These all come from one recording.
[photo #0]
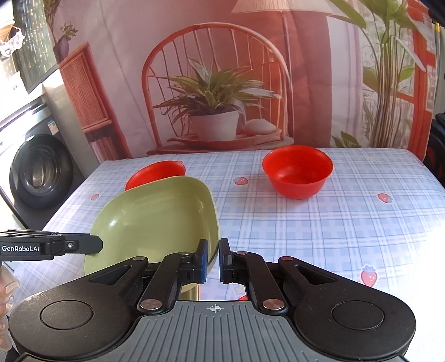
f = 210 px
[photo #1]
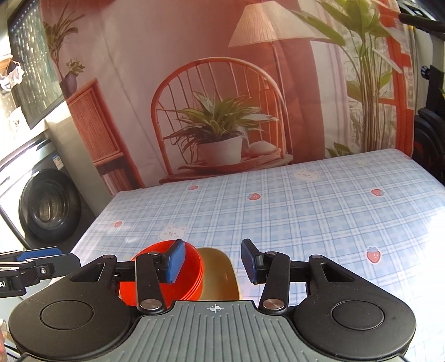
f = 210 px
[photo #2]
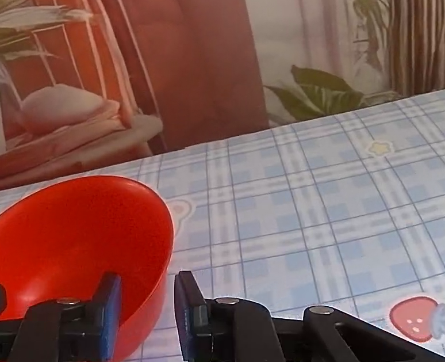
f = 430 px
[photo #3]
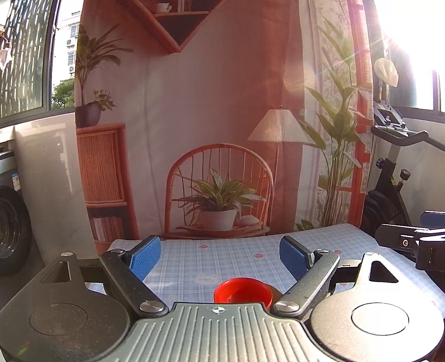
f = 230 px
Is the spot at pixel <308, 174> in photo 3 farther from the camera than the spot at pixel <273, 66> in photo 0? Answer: yes
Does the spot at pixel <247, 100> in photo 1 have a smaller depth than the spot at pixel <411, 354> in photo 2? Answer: no
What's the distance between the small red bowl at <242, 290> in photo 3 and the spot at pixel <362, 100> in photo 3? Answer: 83.5cm
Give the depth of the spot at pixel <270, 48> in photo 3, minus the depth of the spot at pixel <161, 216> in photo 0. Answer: 45.6cm
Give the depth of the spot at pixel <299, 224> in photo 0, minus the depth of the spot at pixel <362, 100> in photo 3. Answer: -48.0cm
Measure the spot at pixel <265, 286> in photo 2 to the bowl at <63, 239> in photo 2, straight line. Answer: 10.7cm
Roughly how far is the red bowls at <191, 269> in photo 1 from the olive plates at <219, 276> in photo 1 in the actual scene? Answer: 3.8cm
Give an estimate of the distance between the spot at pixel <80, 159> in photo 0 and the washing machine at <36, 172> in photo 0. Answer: 38.2cm
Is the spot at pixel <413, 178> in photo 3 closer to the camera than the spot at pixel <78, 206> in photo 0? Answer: no
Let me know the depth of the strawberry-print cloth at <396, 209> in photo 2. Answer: 23.4cm
